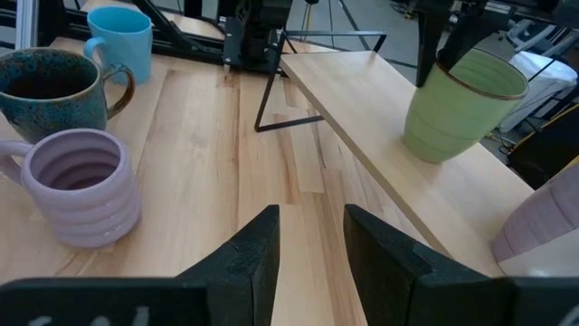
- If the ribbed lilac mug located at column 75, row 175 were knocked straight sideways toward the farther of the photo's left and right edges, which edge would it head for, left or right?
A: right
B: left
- A
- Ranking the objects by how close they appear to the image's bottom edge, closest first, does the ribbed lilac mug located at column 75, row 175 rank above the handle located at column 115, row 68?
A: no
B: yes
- B
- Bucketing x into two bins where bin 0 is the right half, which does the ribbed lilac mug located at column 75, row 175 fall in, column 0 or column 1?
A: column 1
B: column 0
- A
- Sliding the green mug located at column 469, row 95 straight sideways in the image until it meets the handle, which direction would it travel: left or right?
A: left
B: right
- A
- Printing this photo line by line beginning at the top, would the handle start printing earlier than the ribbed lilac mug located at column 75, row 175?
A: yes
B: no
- A
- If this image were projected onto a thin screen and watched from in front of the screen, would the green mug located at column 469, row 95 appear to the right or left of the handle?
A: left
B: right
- B
